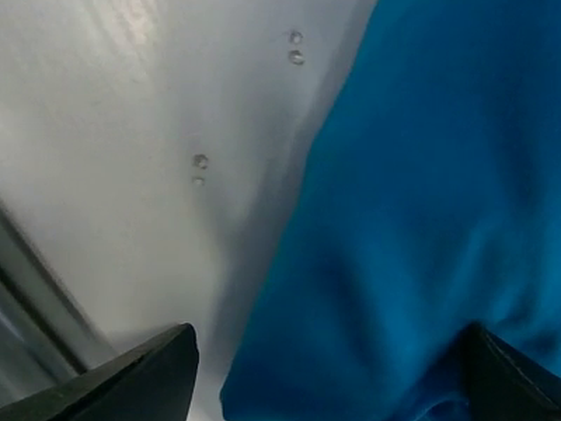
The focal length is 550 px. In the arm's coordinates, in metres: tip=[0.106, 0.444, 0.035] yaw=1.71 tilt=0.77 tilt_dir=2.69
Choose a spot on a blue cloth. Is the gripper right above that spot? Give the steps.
Blue cloth: at (474, 169)
Spot straight below the gripper: (328, 339)
Error right in the image ≈ 0.028 m
Error up in the image ≈ 0.046 m
Image right, in the arm's axes = (cos(yaw), sin(yaw)) = (cos(1.71), sin(1.71)) = (-0.139, 0.990)
Image up, in the arm's axes = (-sin(yaw), cos(yaw)) = (-0.990, -0.139)
Move = error right × image right + error up × image up = 0.028 × (-0.139, 0.990) + 0.046 × (-0.990, -0.139) = (-0.049, 0.021) m
Target = tip + move = (0.106, 0.444) + (-0.049, 0.021) = (0.057, 0.465) m
Distance to move = √((-0.049)² + 0.021²) = 0.053 m
Lined up (within 0.02 m)? 0.053 ≥ 0.02, so no
